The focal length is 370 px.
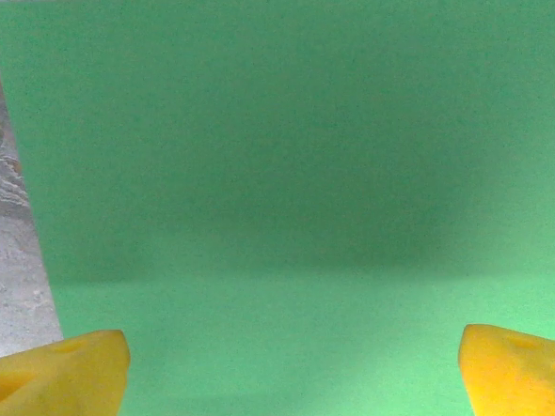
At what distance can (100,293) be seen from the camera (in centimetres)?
11.7

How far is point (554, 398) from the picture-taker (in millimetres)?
60

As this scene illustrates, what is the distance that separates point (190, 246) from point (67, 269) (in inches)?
1.58

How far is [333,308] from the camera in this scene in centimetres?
11.6

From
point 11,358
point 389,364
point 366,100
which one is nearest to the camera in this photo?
point 11,358

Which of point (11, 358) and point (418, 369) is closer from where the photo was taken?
point (11, 358)

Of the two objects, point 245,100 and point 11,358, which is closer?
point 11,358

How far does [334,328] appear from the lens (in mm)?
118

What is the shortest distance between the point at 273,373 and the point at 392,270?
0.053m

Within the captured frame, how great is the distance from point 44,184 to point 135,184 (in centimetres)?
2.7

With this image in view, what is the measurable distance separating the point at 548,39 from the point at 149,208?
11.7cm

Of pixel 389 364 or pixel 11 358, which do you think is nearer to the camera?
pixel 11 358

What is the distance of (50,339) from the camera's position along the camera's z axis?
123mm

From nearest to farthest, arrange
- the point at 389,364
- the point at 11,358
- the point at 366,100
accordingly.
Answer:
the point at 11,358 < the point at 366,100 < the point at 389,364

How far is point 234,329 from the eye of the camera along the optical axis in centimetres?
12.0

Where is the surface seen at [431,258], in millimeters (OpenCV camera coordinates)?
(47, 15, 110)

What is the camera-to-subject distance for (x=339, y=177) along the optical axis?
10.4 centimetres

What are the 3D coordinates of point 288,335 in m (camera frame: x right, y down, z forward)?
(0.004, 0.042, 0.120)

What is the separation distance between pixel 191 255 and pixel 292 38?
68 mm

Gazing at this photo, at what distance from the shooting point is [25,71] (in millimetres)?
99

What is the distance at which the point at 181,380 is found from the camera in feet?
0.414

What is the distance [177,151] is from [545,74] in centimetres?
10.1

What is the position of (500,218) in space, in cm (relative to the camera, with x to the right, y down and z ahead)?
(6.6, 0.3, 10.6)
